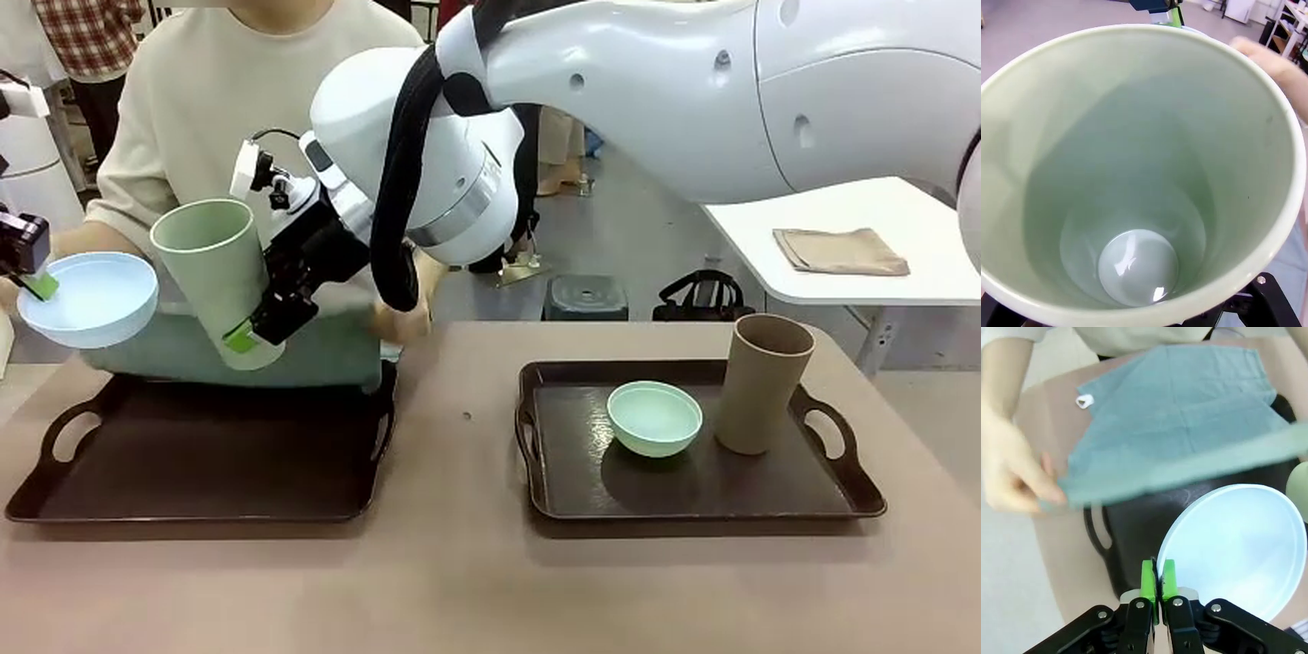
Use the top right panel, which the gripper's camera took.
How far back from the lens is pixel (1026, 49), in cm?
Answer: 197.7 cm
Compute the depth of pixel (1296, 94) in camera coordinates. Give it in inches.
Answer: 12.5 in
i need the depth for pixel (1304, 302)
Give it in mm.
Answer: 309 mm
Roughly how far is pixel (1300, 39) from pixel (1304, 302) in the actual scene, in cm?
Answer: 243.5 cm
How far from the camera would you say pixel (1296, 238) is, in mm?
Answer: 373 mm
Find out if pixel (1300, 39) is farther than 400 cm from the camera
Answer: no
